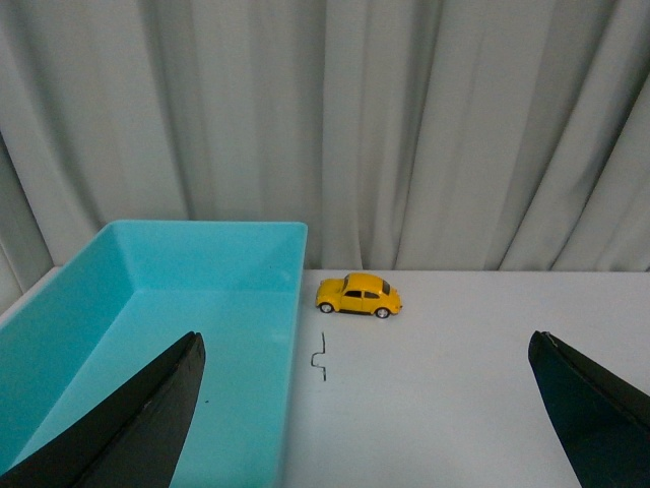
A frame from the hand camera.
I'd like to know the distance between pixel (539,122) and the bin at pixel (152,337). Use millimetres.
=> 523
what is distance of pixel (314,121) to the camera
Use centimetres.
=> 47.6
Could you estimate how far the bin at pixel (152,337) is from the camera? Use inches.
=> 18.4
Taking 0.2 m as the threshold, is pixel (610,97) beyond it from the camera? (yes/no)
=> Yes.
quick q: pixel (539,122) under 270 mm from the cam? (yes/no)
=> No.
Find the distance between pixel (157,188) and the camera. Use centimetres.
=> 50.7
